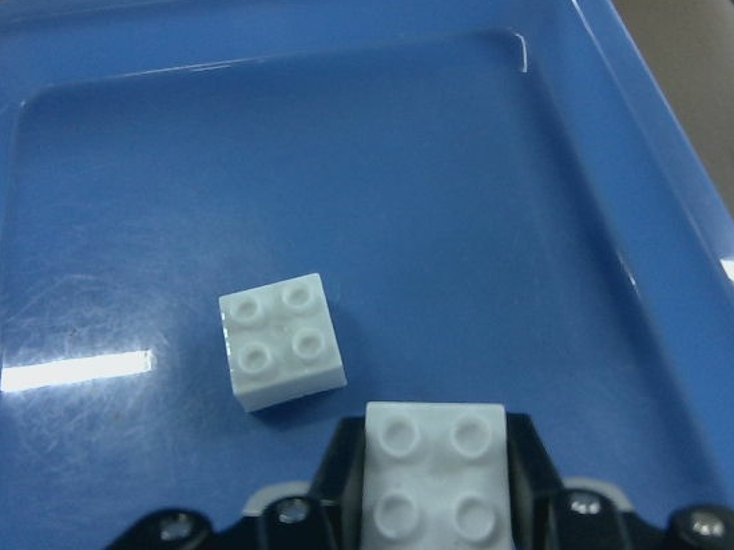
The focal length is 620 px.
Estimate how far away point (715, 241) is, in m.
0.18
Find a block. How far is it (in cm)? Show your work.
Location: (277, 325)
Opposite edges: (265, 285), (293, 398)
Span in pixels = sqrt((293 - 265)^2 + (398 - 285)^2) = 116 px
Physical span ≈ 3.5 cm
Depth = focal length * physical span / span in pixels = 620 * 3.5 / 116 = 18.7 cm
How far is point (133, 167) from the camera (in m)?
0.24
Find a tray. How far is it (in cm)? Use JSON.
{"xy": [433, 127], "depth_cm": 25.2}
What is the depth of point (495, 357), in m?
0.20
